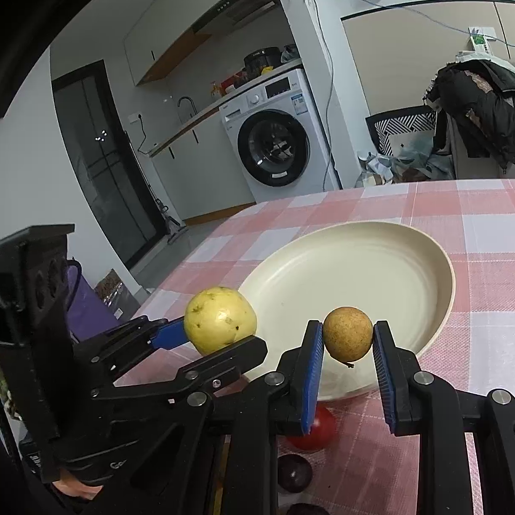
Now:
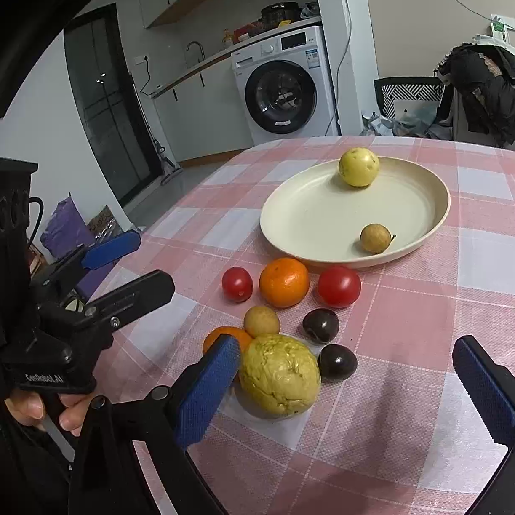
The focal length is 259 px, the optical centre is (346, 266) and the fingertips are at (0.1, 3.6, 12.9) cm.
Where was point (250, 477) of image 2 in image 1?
out of view
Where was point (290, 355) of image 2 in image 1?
out of view
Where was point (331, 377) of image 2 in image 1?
out of view
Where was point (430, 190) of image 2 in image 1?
[429, 263]
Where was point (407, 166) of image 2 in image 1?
[400, 231]
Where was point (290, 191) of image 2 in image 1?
[264, 278]
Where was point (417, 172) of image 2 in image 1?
[412, 239]
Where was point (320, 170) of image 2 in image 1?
[298, 246]
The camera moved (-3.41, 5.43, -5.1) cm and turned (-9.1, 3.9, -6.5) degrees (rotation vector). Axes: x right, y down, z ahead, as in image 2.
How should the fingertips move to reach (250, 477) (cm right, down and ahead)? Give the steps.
In image 1: out of view, so can't triangulate
Estimated depth ≈ 11.1 cm
Right of the camera ≈ -5.9 cm
Down from the camera ≈ 12.9 cm
Offset = (right, down, depth) - fingertips = (-5.9, 12.9, 11.1) - (0.1, 3.6, 12.9) = (-6.0, 9.3, -1.8) cm
Between the fingers? no
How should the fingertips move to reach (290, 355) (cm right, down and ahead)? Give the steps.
In image 1: out of view, so can't triangulate
Estimated depth ≈ 12.9 cm
Right of the camera ≈ -3.0 cm
Down from the camera ≈ 4.7 cm
Offset = (right, down, depth) - fingertips = (-3.0, 4.7, 12.9) - (0.1, 3.6, 12.9) = (-3.1, 1.1, 0.0) cm
Between the fingers? maybe
